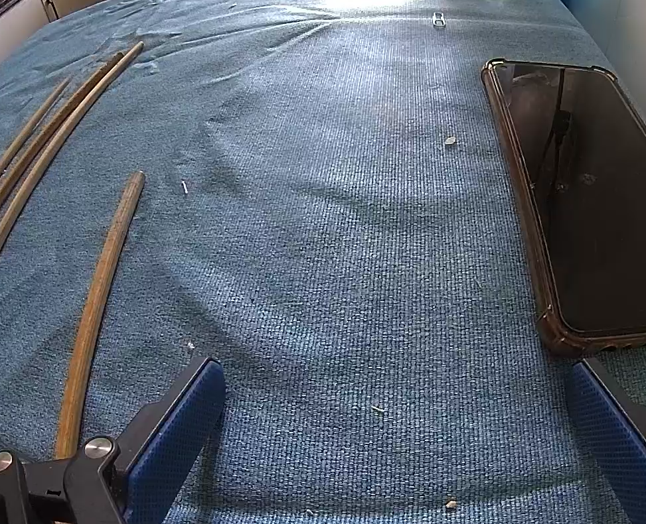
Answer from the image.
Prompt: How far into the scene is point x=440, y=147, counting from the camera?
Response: Roughly 0.164 m.

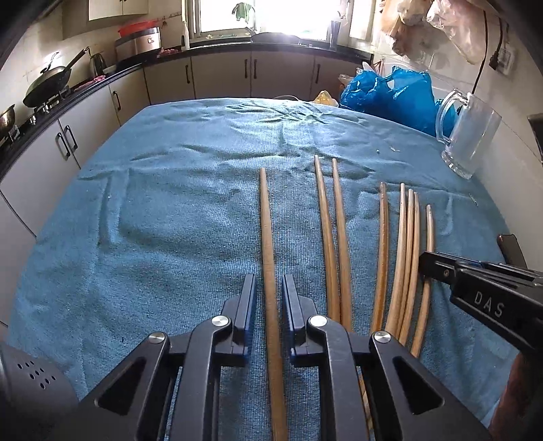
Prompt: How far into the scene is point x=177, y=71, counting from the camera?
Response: Roughly 0.941 m.

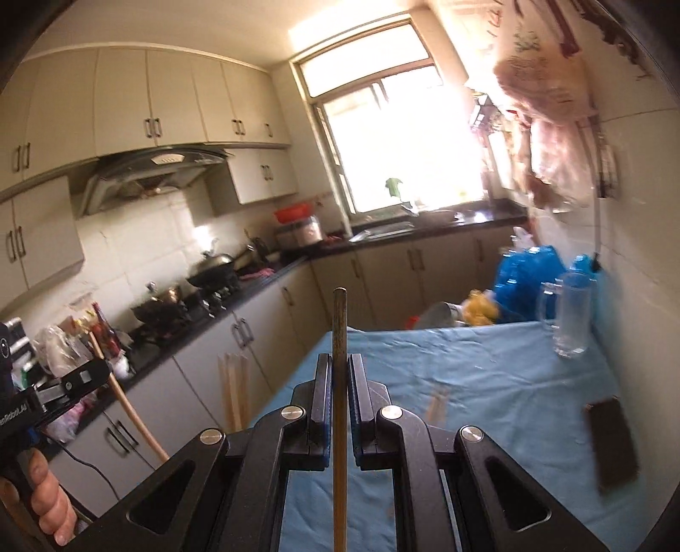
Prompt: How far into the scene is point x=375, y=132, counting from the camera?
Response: Roughly 1.832 m.

